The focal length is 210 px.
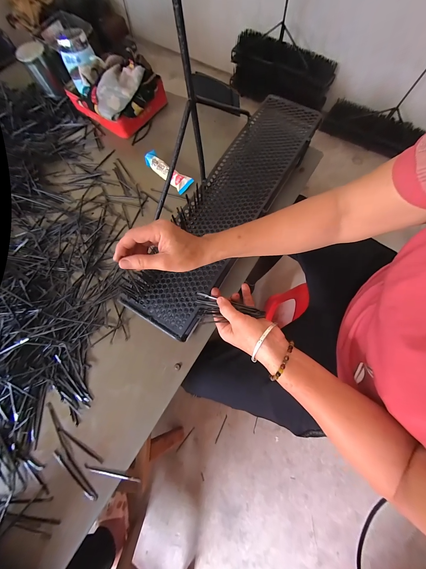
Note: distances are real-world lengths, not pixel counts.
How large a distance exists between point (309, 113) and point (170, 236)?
508mm

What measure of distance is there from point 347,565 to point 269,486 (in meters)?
0.33

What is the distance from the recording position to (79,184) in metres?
0.56

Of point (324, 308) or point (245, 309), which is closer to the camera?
point (245, 309)

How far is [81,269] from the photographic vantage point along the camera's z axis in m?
0.48

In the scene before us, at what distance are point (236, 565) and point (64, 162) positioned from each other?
1440 millimetres

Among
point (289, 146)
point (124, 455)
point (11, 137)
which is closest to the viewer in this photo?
point (124, 455)

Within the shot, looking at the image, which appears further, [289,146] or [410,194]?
[289,146]

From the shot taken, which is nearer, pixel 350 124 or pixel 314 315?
pixel 314 315

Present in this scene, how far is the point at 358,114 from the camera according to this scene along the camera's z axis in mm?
1177

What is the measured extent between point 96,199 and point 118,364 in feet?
1.38

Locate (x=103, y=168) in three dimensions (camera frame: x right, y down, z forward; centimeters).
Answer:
(-30.3, -32.2, 57.2)

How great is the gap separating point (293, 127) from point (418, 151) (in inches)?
14.19

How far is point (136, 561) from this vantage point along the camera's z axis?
0.74 metres

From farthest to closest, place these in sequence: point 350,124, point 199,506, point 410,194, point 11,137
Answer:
point 350,124 → point 199,506 → point 11,137 → point 410,194

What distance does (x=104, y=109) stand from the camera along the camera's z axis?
53.5 centimetres

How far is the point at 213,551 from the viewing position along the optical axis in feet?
2.50

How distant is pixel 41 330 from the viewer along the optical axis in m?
0.42

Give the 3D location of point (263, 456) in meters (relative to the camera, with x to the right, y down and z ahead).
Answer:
(0.203, 0.686, 0.821)

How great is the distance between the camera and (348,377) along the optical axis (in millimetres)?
333

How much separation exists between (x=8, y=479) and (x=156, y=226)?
53.2cm

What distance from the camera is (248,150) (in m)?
0.46

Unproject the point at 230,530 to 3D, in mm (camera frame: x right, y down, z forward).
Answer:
(63, 901, 757)
